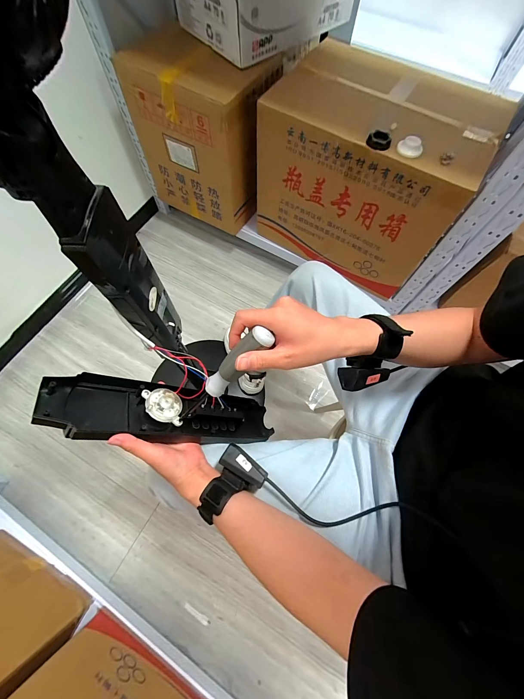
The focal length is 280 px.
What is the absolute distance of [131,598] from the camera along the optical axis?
799 mm

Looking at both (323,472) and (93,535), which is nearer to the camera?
(323,472)

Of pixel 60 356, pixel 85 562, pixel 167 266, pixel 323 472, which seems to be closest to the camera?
pixel 323 472

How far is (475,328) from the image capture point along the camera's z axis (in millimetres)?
347

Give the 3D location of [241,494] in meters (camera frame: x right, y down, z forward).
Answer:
(-0.028, 0.195, 0.376)

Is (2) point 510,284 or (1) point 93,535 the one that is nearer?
(2) point 510,284

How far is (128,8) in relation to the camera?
91.9 cm

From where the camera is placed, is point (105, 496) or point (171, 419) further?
point (105, 496)

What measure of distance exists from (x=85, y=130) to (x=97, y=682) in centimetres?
158.3

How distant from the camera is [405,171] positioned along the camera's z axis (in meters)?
0.653

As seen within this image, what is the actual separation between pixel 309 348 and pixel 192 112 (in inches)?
35.28

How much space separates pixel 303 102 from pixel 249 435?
0.958 m

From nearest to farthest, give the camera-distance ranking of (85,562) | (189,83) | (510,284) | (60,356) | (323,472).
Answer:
(510,284) < (323,472) < (189,83) < (85,562) < (60,356)

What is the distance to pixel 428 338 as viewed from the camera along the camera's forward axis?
345 millimetres

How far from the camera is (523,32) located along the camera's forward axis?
1.247m

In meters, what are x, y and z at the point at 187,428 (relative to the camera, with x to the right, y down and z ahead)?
(-0.117, 0.124, 0.439)

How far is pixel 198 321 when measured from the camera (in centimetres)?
117.0

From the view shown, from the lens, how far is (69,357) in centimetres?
111.7

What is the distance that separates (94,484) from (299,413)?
2.389ft

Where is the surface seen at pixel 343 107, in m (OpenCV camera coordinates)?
(0.241, -0.715, 0.828)

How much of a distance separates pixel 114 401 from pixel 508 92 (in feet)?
7.762

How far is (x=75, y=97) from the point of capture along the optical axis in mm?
970

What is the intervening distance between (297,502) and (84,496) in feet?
2.816
